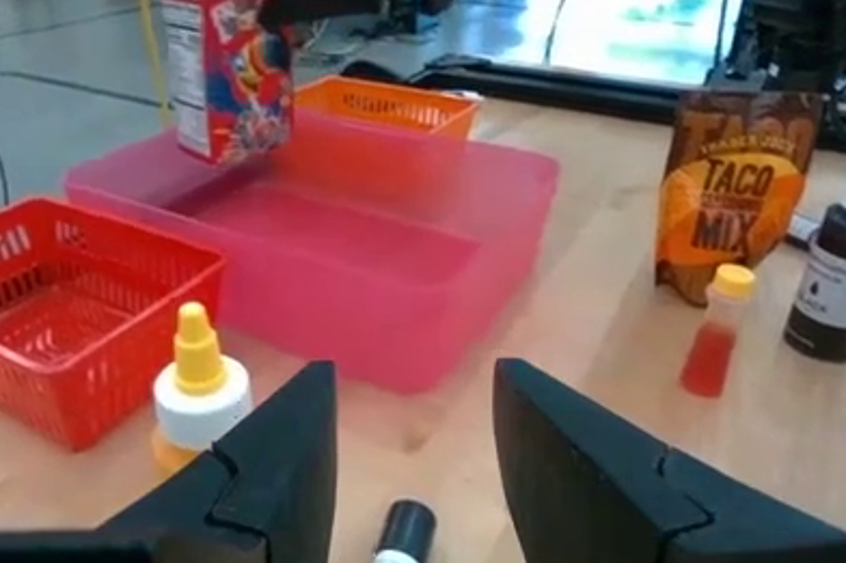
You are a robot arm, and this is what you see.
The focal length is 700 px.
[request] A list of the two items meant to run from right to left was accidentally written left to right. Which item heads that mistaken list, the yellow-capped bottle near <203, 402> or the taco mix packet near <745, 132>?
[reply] the yellow-capped bottle
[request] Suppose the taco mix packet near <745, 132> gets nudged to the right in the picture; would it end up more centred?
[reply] no
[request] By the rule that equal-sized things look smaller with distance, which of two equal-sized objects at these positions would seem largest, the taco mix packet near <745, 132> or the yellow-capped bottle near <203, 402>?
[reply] the yellow-capped bottle
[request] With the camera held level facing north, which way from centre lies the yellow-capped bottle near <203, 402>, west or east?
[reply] west
